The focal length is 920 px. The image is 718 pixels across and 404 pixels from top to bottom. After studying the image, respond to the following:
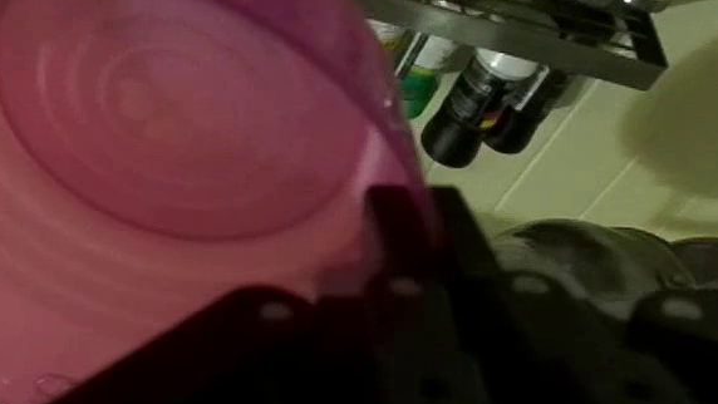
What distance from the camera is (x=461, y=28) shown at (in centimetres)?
66.2

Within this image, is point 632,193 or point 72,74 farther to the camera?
point 632,193

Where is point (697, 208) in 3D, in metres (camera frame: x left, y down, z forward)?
(-0.337, 0.005, 0.985)

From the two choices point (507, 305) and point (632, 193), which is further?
point (632, 193)

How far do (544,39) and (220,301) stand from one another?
1.970 feet

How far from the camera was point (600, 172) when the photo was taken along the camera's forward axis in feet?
3.082

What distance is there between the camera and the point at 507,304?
0.127 m

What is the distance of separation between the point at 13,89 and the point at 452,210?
9.8 centimetres

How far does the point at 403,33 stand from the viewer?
695 mm

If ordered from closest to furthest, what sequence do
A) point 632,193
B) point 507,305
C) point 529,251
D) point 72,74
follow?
point 507,305 → point 72,74 → point 529,251 → point 632,193

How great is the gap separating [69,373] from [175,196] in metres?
0.047

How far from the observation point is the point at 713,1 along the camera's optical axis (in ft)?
2.507

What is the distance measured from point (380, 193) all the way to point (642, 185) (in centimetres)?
83.8

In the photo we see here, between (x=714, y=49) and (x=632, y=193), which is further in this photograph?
(x=632, y=193)

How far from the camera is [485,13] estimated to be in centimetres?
66.3

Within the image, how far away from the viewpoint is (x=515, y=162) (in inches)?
36.56

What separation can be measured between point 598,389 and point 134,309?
5.35 inches

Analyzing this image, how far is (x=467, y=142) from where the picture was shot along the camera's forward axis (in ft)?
2.545

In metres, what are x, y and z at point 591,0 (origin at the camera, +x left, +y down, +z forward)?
(-0.170, -0.150, 0.701)

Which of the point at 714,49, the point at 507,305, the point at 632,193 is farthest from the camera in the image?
the point at 632,193

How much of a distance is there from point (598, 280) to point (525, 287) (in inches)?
20.75

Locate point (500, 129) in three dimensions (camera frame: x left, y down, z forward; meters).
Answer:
(-0.114, -0.061, 0.781)

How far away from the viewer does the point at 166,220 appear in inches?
8.48
